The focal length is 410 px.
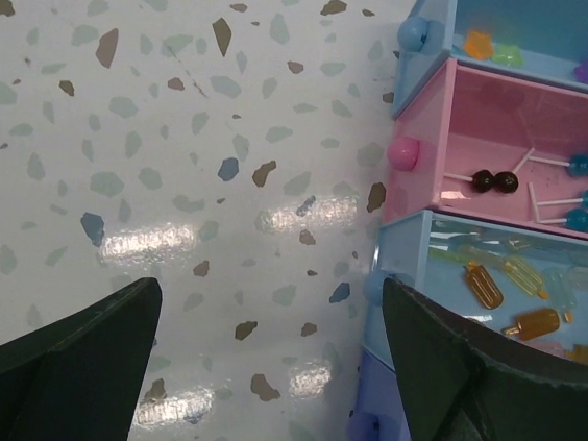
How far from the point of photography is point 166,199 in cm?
24.9

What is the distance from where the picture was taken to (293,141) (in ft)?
0.856

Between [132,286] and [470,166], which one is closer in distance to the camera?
[132,286]

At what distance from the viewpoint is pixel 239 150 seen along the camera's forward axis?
25.7 centimetres

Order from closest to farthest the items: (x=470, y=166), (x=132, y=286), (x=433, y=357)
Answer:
(x=433, y=357) < (x=132, y=286) < (x=470, y=166)

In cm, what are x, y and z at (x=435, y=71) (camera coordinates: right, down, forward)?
(7.3, -7.7, 21.0)

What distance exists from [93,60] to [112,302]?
20.6 centimetres

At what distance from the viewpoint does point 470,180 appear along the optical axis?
26.0 cm

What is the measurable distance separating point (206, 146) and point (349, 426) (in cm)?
18.0

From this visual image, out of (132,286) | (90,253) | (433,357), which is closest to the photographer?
(433,357)

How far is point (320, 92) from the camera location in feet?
0.876

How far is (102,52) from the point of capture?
0.847 ft

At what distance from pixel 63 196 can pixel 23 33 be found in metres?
0.110

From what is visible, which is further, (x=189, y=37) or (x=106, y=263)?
(x=189, y=37)

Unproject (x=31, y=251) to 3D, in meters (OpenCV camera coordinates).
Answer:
(-0.156, 0.019, 0.239)

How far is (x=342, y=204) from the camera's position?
10.16 inches

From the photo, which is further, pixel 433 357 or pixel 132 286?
pixel 132 286

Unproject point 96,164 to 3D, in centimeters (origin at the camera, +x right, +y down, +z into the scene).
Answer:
(-12.2, -3.5, 24.8)

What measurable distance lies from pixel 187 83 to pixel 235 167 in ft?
0.208

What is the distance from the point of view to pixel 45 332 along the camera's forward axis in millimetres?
93

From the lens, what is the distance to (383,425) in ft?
0.641

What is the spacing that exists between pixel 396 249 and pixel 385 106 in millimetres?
106

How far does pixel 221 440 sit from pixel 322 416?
60 mm
